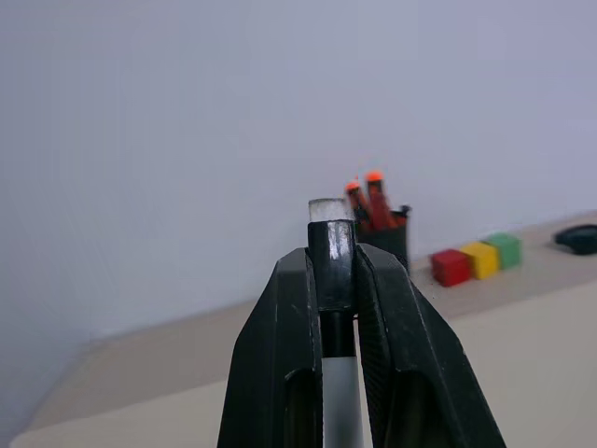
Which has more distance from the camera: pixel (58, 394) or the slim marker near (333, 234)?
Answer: pixel (58, 394)
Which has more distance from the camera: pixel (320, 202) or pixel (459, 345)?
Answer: pixel (320, 202)
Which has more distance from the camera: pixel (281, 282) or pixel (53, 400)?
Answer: pixel (53, 400)
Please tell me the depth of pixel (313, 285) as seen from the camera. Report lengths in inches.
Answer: 3.2
